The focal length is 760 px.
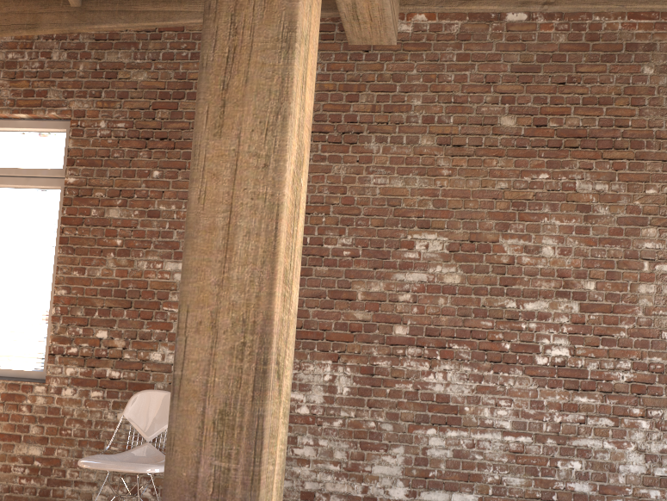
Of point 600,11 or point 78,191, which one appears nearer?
point 600,11

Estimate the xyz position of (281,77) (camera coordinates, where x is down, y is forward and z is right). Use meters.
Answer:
(-0.48, 2.23, -0.15)

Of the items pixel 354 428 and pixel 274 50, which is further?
pixel 354 428

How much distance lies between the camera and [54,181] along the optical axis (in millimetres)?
5305

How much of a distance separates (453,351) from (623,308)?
3.37 feet

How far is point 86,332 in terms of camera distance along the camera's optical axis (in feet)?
16.4

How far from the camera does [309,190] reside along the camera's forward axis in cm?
492

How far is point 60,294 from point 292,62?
3.40 meters

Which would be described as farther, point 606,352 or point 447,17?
point 447,17

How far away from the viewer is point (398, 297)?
185 inches

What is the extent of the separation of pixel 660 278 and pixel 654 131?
0.89 metres

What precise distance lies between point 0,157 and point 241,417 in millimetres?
4087

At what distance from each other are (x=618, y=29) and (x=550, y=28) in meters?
0.40

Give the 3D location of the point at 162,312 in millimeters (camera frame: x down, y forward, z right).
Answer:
(401, 4931, -1110)

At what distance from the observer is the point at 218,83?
89.0 inches

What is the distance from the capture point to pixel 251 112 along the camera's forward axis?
2.23 metres

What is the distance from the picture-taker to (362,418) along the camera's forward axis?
4604 mm

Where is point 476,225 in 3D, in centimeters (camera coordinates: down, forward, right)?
(-15, 471, 88)

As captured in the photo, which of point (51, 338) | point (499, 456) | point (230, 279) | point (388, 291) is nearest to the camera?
point (230, 279)

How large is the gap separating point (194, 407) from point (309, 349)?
266cm

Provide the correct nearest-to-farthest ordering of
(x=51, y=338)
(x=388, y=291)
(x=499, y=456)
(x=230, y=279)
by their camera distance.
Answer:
(x=230, y=279)
(x=499, y=456)
(x=388, y=291)
(x=51, y=338)

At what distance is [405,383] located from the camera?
15.1 feet

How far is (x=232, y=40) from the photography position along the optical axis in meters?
2.28
